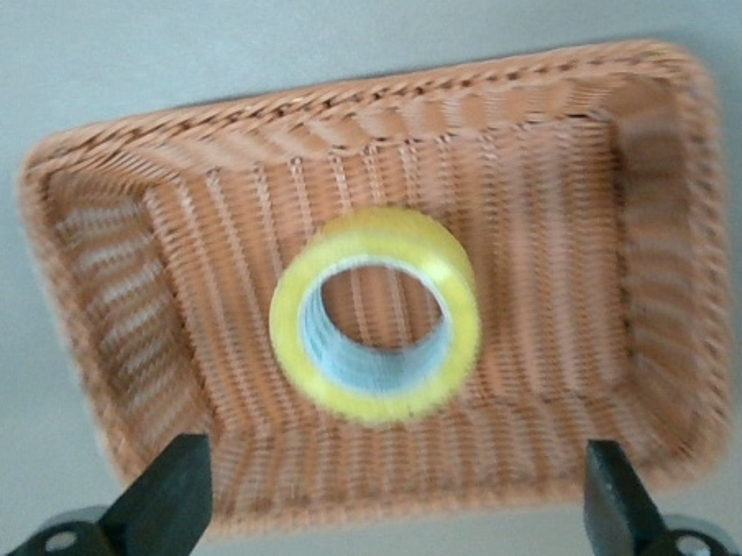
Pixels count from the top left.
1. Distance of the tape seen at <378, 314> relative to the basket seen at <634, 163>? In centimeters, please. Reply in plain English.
Going straight from the basket seen at <634, 163> to the tape seen at <378, 314> covers 17.4 centimeters.
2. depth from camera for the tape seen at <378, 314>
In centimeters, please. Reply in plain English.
The z-distance from the camera to the tape seen at <378, 314> is 39.0 centimeters.
